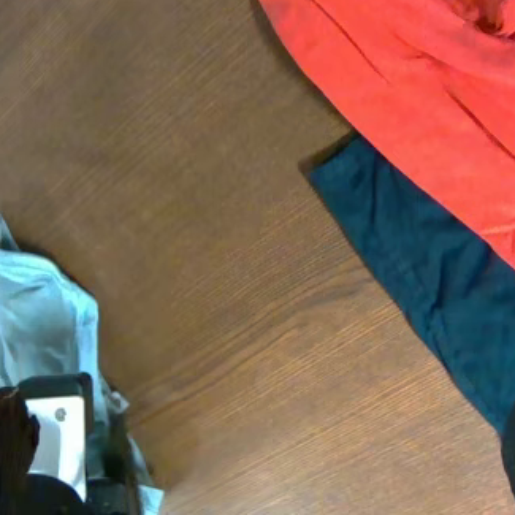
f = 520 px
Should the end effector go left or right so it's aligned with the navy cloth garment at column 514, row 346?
Looks like right.
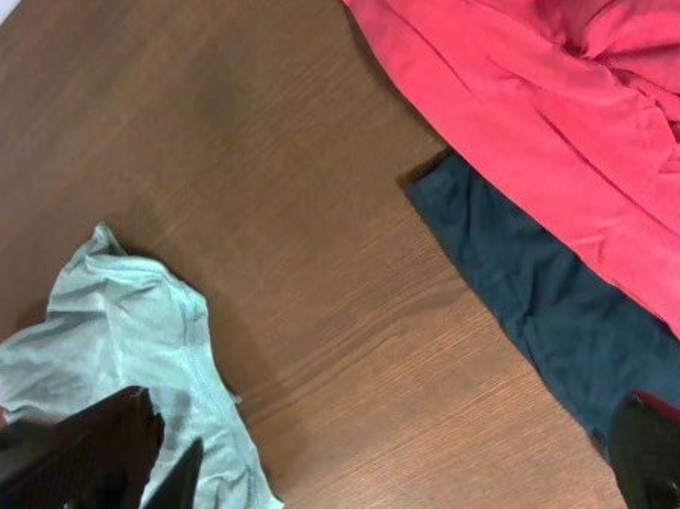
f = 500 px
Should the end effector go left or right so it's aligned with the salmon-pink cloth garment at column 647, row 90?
Looks like right.
